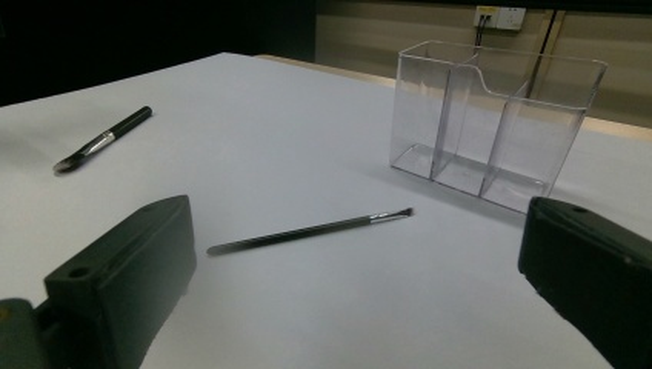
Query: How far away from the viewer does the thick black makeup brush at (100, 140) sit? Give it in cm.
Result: It's about 34.5 centimeters away.
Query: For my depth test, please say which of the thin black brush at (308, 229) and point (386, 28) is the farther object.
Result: I'd go with point (386, 28).
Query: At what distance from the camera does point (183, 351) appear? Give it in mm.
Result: 168 millimeters or so.
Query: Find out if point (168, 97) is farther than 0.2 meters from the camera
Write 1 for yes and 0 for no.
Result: 1
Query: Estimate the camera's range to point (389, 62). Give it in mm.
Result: Looks like 1608 millimeters.
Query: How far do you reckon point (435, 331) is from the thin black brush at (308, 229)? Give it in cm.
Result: About 10.4 centimeters.
